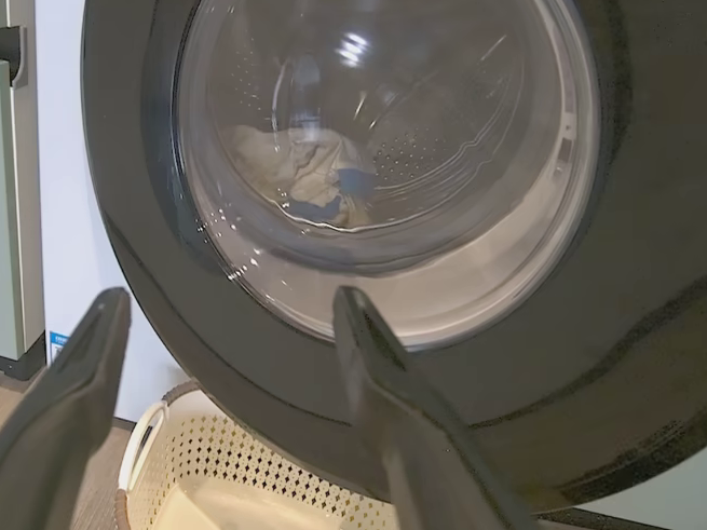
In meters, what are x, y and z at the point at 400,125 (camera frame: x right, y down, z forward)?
(0.040, -0.122, 0.473)

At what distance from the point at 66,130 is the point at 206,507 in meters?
0.47

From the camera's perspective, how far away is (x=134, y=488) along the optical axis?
48.9cm

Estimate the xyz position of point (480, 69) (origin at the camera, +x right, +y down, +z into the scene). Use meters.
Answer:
(0.100, -0.156, 0.440)

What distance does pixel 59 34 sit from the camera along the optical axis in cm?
41.3

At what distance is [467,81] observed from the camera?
0.45 m

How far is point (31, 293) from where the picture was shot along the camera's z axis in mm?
574

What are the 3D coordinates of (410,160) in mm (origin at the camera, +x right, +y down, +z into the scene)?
(49, -93, 484)

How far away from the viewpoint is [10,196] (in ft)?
1.65

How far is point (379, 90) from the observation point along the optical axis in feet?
1.51

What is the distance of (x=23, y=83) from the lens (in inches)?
17.78

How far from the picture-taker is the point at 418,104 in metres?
0.46

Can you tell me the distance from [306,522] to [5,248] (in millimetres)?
480

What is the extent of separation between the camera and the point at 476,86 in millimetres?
447

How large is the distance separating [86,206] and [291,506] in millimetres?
433

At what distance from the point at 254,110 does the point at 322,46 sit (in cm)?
8.2
